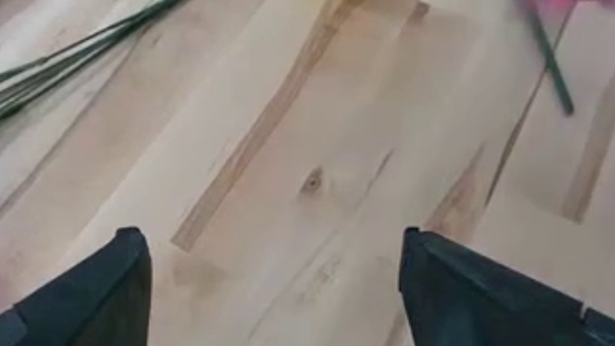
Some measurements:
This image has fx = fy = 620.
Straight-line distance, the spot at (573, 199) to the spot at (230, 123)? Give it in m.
0.186

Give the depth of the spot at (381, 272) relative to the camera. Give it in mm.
312

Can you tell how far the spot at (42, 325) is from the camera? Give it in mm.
67

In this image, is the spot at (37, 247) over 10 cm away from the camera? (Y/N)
Y

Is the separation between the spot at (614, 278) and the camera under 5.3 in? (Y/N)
N

